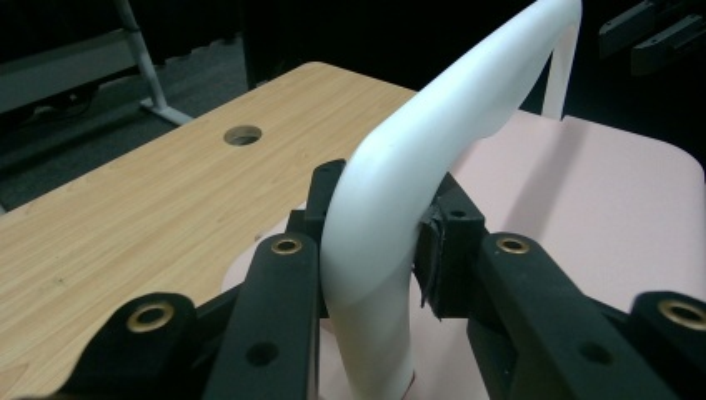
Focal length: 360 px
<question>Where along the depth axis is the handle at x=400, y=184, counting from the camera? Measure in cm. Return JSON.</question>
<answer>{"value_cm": 8.4}</answer>
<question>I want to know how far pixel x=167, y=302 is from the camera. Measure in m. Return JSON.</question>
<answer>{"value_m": 0.063}</answer>
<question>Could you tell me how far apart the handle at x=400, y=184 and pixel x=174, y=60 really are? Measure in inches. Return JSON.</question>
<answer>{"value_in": 100.3}</answer>
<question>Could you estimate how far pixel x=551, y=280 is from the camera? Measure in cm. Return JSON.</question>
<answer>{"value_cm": 6.7}</answer>
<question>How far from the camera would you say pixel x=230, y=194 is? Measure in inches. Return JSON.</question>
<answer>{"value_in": 15.4}</answer>
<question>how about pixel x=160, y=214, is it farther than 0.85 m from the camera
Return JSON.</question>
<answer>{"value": false}</answer>
